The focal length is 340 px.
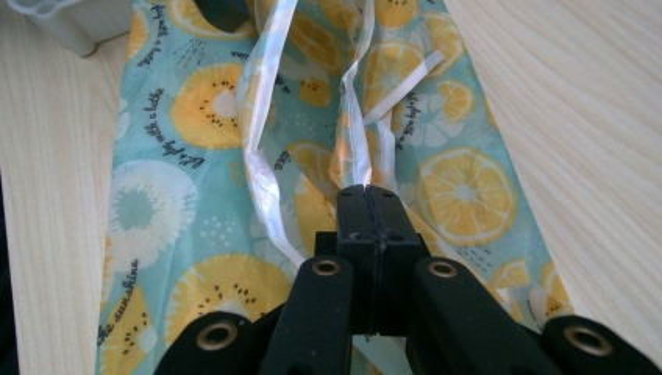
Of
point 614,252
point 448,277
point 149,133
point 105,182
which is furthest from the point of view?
point 105,182

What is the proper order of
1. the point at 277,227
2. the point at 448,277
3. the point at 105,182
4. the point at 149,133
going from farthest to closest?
the point at 105,182 > the point at 149,133 > the point at 277,227 > the point at 448,277

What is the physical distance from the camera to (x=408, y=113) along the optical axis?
201mm

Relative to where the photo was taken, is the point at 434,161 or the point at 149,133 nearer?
the point at 149,133

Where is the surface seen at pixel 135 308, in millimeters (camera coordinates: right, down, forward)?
(-66, 41, 113)

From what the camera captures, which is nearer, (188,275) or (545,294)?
(188,275)

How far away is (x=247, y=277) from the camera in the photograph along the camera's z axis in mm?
117

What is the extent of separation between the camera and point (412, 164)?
0.187m

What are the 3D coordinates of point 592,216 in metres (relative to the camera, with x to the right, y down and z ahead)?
(0.143, 0.016, 0.183)

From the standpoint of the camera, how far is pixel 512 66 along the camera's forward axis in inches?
8.93

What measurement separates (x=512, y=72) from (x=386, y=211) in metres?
0.191

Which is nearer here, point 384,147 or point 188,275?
point 188,275

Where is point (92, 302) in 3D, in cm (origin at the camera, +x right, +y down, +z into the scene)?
(-12.8, 6.2, 18.1)

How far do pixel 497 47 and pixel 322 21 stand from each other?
12.7 centimetres

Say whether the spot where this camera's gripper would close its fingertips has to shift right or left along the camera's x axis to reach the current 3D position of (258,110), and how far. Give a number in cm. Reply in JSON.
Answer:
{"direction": "left", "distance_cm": 3.1}

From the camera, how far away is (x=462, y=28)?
0.243 m

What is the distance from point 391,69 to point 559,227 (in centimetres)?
12.8

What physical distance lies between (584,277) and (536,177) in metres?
0.058

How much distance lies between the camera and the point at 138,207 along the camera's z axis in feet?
0.425

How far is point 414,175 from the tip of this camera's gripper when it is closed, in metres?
0.082

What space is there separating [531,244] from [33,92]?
341mm

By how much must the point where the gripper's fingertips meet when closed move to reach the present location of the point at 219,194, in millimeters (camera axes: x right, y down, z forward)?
(-52, -4, 19)

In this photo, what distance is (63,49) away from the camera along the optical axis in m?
0.264

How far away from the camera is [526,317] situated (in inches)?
5.87

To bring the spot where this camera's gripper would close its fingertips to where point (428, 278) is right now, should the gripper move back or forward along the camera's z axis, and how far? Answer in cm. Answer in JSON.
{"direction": "back", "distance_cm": 4.6}

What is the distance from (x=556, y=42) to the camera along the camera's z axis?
0.232 metres

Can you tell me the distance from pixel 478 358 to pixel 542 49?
25.2cm
